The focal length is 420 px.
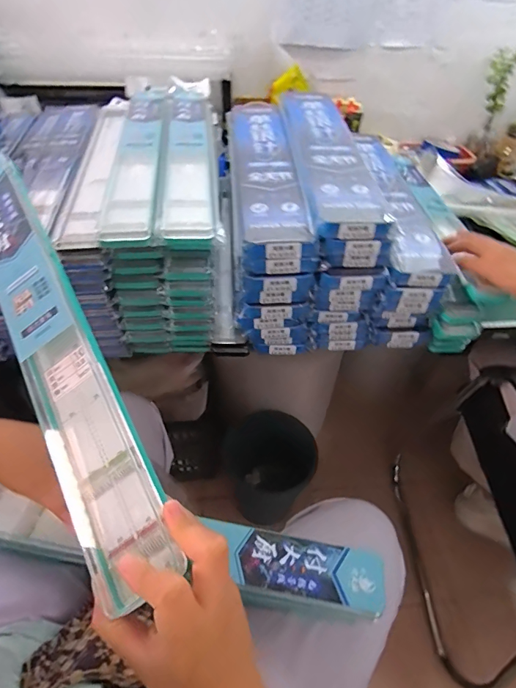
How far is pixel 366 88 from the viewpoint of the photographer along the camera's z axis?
96.3 centimetres

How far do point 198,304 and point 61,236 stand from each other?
0.589ft

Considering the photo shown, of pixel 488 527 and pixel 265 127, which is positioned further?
pixel 488 527

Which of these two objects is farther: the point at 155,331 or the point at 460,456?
the point at 460,456

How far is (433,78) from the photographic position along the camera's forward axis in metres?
1.005

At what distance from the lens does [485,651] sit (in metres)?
0.919

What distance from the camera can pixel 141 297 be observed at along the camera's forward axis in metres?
0.539

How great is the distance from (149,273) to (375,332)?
32.9 cm

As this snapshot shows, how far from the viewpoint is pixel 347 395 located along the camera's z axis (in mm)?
1525

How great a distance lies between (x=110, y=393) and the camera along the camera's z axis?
0.307 metres

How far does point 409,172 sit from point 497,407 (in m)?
0.483

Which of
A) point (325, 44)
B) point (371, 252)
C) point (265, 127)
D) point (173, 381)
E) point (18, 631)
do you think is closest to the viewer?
point (18, 631)

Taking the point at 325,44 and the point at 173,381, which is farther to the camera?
the point at 173,381

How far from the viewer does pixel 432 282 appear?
53.2 centimetres

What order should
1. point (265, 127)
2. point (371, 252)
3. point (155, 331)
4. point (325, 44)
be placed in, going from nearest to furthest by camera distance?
point (371, 252) < point (155, 331) < point (265, 127) < point (325, 44)

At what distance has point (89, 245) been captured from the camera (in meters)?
0.481

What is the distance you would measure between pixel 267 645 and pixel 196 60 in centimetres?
100.1

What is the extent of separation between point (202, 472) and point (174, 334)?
67.0cm

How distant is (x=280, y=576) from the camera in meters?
0.405

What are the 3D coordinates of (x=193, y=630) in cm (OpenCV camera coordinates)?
(-3.5, 15.5, 22.7)

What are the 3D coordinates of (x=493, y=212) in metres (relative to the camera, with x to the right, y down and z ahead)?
(0.508, -0.284, 0.902)

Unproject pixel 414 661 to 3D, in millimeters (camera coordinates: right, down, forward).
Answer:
(331, 672, 886)

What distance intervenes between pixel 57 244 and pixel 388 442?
1.216 m
